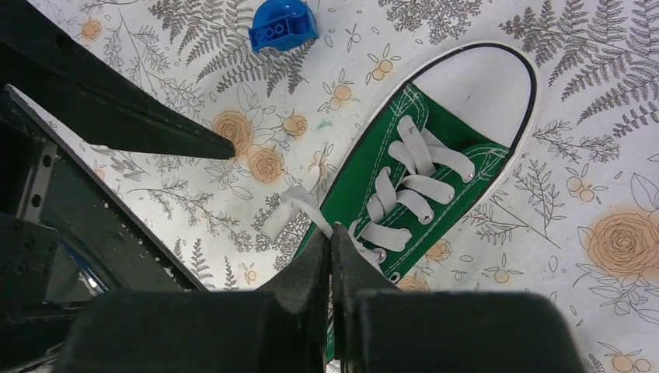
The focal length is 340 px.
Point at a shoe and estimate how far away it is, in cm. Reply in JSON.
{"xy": [427, 162], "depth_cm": 19.0}
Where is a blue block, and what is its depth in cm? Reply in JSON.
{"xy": [282, 29], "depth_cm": 24.6}
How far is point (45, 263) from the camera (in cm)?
15.1
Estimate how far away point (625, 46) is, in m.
0.210
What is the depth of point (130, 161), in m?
0.300
